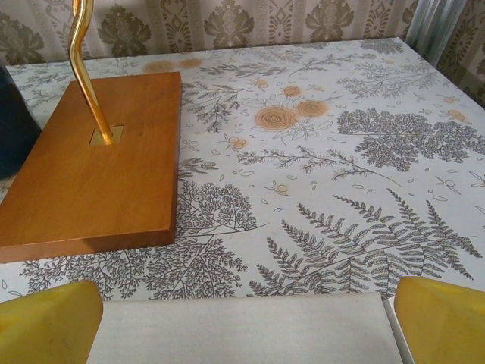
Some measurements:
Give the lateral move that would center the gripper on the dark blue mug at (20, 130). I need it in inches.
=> Left: 7.3 in.
